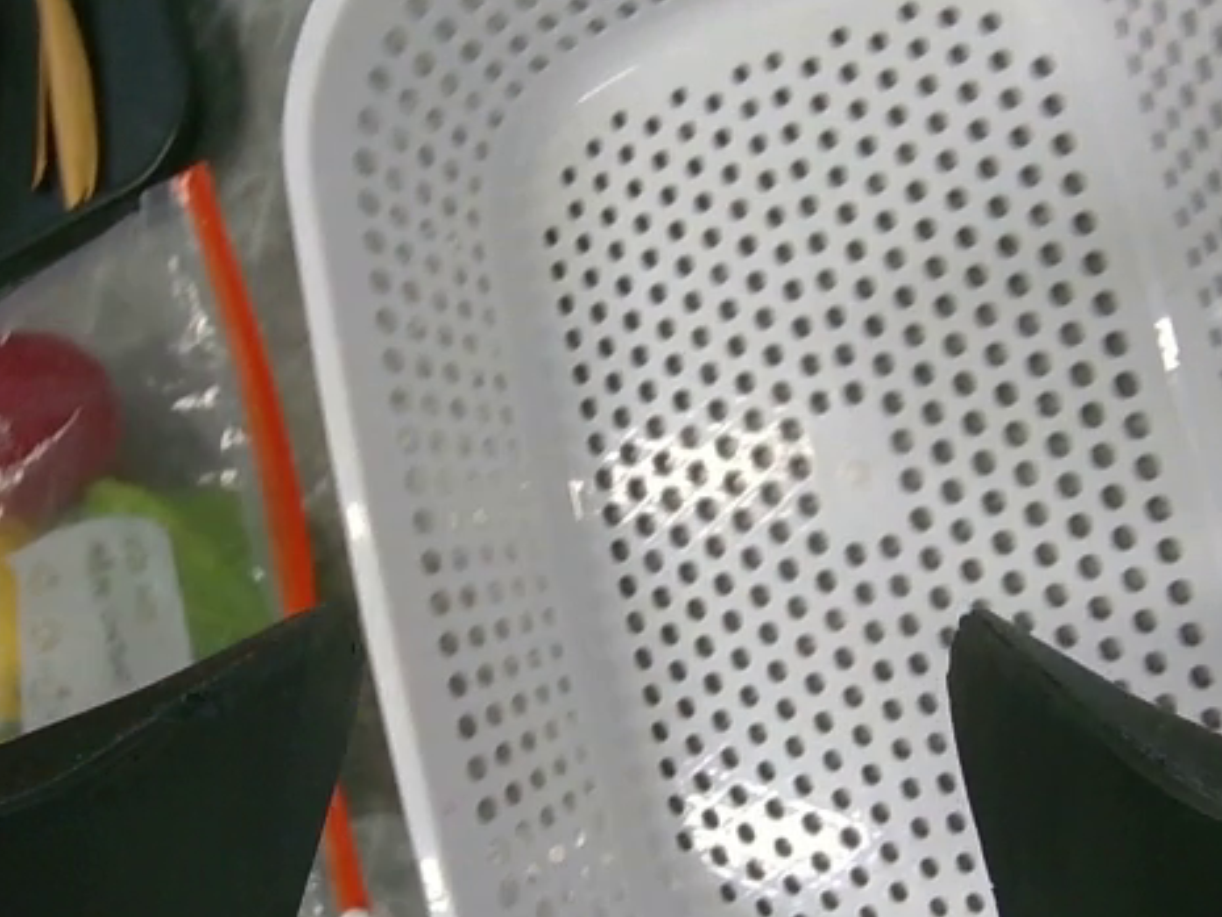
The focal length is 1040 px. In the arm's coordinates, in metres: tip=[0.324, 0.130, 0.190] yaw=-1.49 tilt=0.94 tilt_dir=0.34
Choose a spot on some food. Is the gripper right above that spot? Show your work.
Food: pixel (6, 419)
Where the gripper would land: (865, 579)
Offset right in the picture ≈ -0.275 m
Offset up in the picture ≈ 0.053 m
Picture right, in the arm's axes = (cos(yaw), sin(yaw)) = (cos(-1.49), sin(-1.49)) = (0.081, -0.997)
Picture up, in the arm's axes = (-sin(yaw), cos(yaw)) = (0.997, 0.081)
Move = offset right × picture right + offset up × picture up = -0.275 × (0.081, -0.997) + 0.053 × (0.997, 0.081) = (0.031, 0.278) m
Goal = tip + move = (0.324, 0.130) + (0.031, 0.278) = (0.355, 0.408) m
Distance to move = √(0.031² + 0.278²) = 0.280 m
Lined up (within 0.02 m)? 0.280 ≥ 0.02, so no
